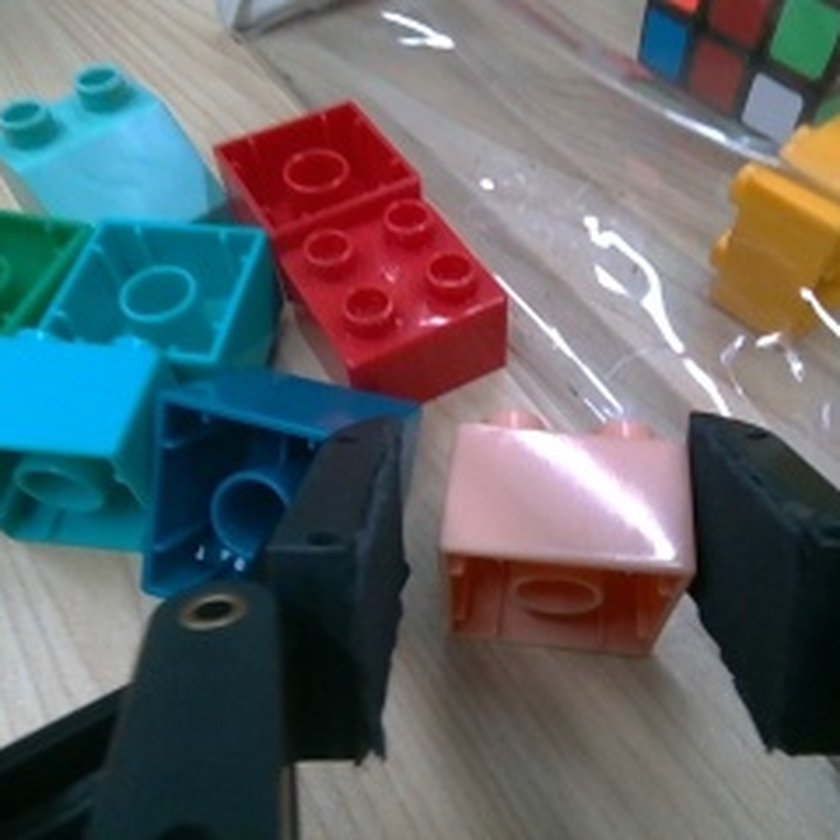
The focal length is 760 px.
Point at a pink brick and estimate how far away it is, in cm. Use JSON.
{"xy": [568, 533], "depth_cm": 8.3}
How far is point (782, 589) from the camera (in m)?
0.070
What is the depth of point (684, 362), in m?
0.149
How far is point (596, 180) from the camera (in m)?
0.181
